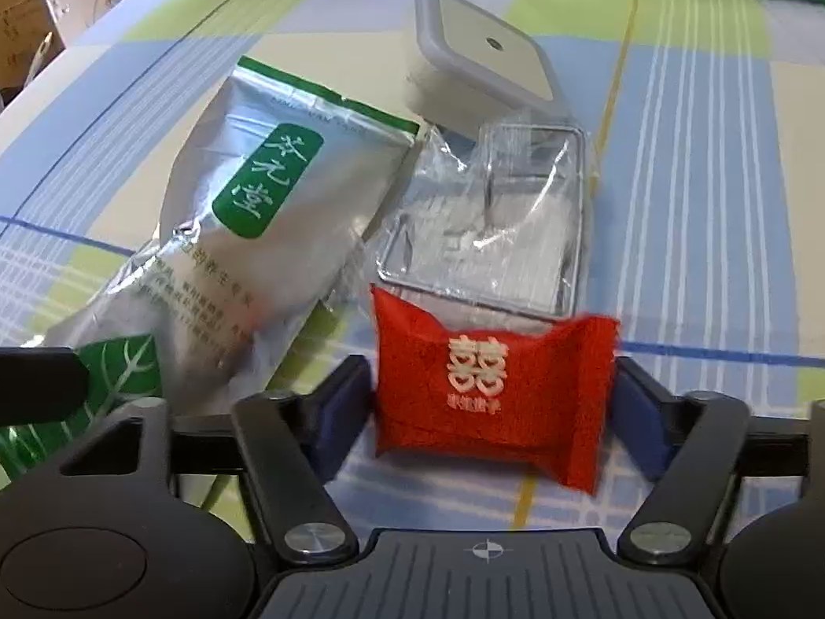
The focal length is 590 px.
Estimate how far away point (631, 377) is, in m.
0.116
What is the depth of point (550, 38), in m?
0.290
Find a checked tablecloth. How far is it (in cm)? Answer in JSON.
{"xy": [692, 171], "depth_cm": 21.5}
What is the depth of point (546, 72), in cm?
23.1
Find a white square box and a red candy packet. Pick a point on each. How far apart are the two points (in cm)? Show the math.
White square box: pixel (480, 52), depth: about 20.4 cm
Red candy packet: pixel (492, 378), depth: about 13.4 cm
Offset across the image: about 9.8 cm
Depth offset = 20.4 - 13.4 = 7.0 cm
Total distance = sqrt(offset across the image^2 + depth offset^2) = sqrt(9.8^2 + 7.0^2) = 12.0 cm
